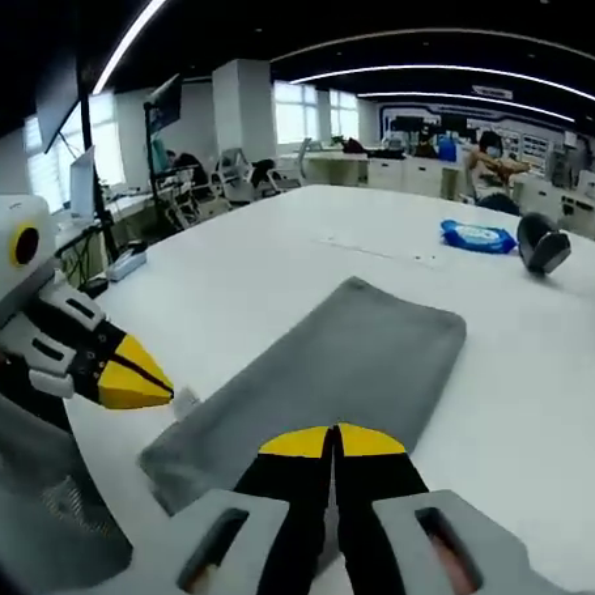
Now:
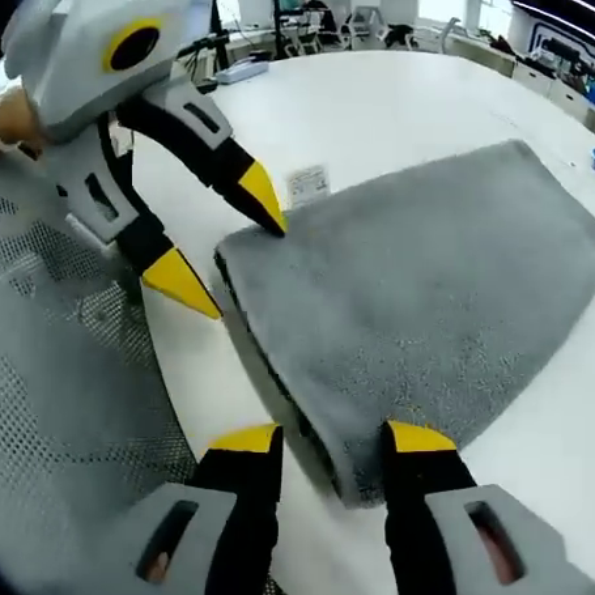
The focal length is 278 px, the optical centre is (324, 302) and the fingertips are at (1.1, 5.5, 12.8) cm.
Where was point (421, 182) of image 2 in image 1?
[276, 360]
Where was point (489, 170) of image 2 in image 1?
[332, 318]
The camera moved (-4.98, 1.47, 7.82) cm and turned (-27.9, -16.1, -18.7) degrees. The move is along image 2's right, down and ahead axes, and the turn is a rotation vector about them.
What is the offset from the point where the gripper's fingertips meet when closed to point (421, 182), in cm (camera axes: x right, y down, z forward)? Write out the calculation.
Same point in image 1: (276, 360)
Lens distortion: too large to triangulate
Depth by eye ≈ 20.0 cm
Right of the camera ≈ 7.8 cm
Down from the camera ≈ -9.7 cm
Offset = (right, down, depth) − fingertips = (7.8, -9.7, 20.0) − (1.1, 5.5, 12.8) = (6.7, -15.2, 7.2) cm
Between the fingers? no
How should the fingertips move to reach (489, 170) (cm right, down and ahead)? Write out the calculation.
Same point in image 1: (332, 318)
Lens distortion: too large to triangulate
Depth by eye ≈ 21.3 cm
Right of the camera ≈ 16.1 cm
Down from the camera ≈ -12.9 cm
Offset = (right, down, depth) − fingertips = (16.1, -12.9, 21.3) − (1.1, 5.5, 12.8) = (15.0, -18.4, 8.5) cm
Between the fingers? no
